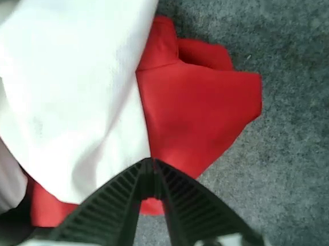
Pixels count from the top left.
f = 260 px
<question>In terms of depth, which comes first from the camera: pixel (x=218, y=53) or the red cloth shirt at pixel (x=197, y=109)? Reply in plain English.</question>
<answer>Comparing pixel (x=218, y=53) with the red cloth shirt at pixel (x=197, y=109), the nearer to the camera is the red cloth shirt at pixel (x=197, y=109).</answer>
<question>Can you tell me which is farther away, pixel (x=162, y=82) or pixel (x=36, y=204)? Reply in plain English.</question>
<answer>From the camera's viewpoint, the farther of pixel (x=162, y=82) and pixel (x=36, y=204) is pixel (x=36, y=204).</answer>
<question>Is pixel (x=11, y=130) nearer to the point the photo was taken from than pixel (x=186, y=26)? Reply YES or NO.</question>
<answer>YES</answer>
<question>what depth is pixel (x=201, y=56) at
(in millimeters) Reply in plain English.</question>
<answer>The z-distance from the camera to pixel (x=201, y=56) is 153 millimeters.</answer>
